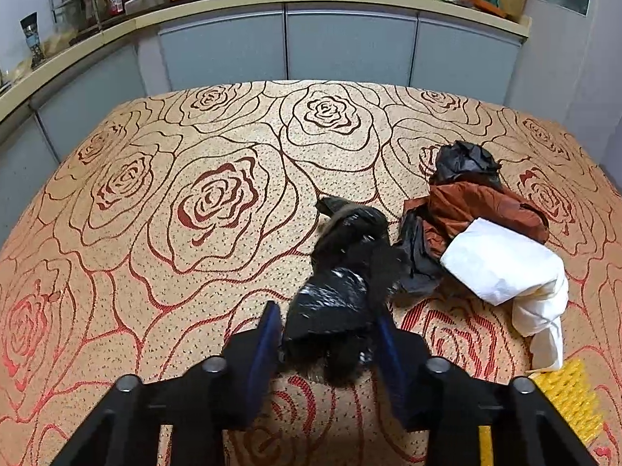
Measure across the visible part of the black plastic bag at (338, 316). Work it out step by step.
Actual span ~ 7.7 cm
Endpoints: (322, 379), (369, 206)
Span in pixels = sqrt((369 - 322)**2 + (379 - 206)**2) = 179 px
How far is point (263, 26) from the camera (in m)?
0.626
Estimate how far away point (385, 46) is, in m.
0.691
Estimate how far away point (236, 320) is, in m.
0.133
